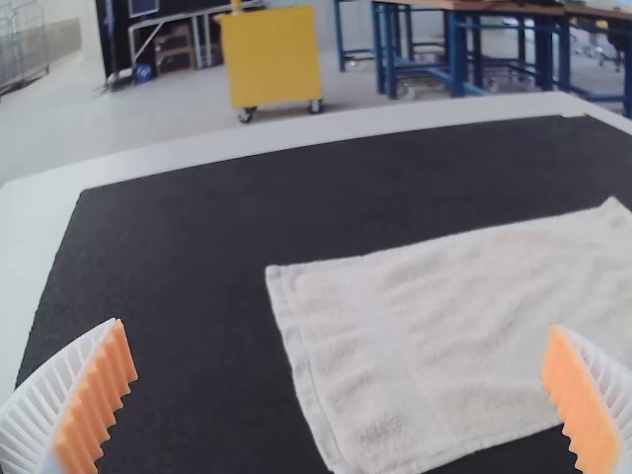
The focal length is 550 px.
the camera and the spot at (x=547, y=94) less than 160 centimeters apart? yes
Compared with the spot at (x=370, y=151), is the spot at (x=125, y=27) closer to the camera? no
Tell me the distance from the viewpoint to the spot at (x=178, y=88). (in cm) 528 centimeters
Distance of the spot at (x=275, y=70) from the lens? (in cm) 359 centimeters
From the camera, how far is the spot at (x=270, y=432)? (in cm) 35 centimeters
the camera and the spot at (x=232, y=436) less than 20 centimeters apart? no
